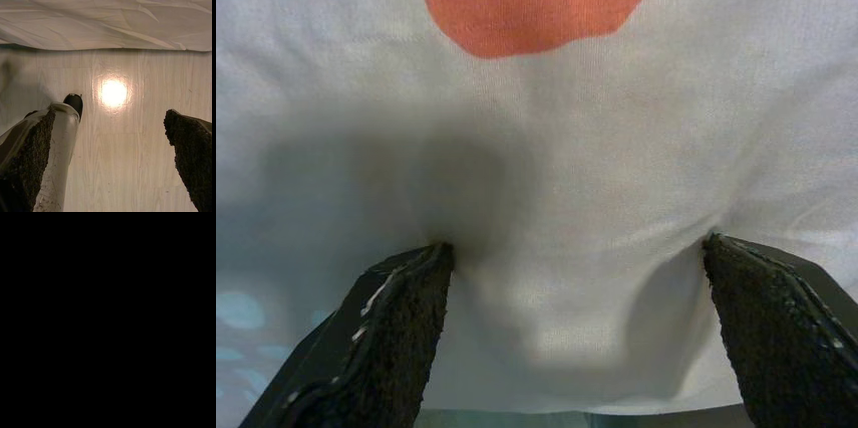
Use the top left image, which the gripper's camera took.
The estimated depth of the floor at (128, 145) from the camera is 68.4 centimeters.
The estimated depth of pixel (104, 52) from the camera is 61.6 centimeters.
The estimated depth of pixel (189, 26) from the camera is 32.8 centimeters.
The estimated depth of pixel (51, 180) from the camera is 10.9 centimeters.
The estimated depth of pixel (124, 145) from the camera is 68.2 centimeters.
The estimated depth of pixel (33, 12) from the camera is 24.5 centimeters.
